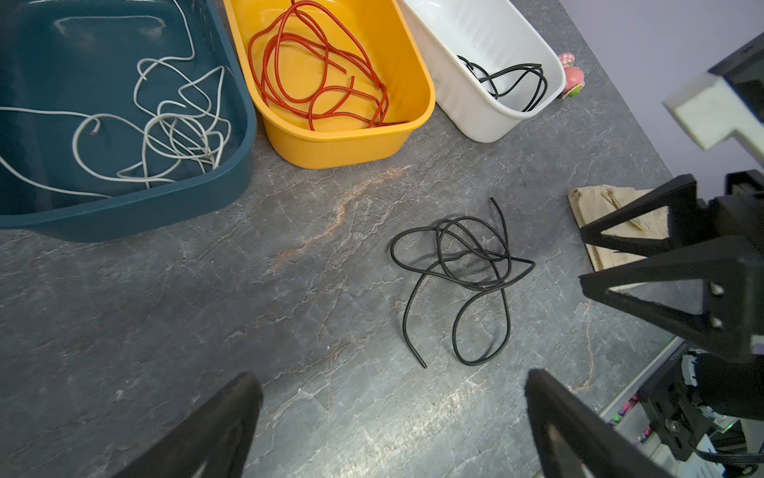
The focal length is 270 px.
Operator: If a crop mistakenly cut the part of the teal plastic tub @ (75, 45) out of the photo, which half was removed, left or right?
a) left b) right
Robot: a) left
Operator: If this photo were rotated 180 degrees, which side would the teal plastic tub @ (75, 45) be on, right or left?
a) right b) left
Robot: a) right
